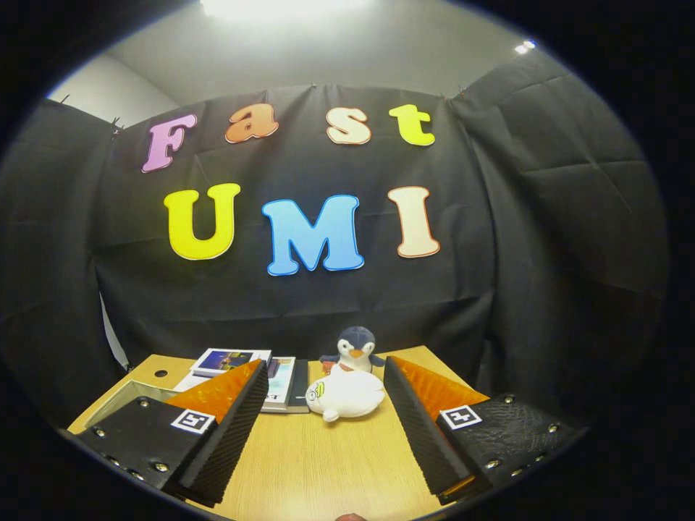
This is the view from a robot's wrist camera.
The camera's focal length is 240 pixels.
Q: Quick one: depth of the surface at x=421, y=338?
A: It's 35 inches away.
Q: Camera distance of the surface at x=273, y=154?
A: That's 33 inches.
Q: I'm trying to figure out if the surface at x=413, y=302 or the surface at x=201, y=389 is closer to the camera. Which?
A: The surface at x=201, y=389, by the look of it.
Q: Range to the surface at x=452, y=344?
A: The surface at x=452, y=344 sits about 34 inches away.
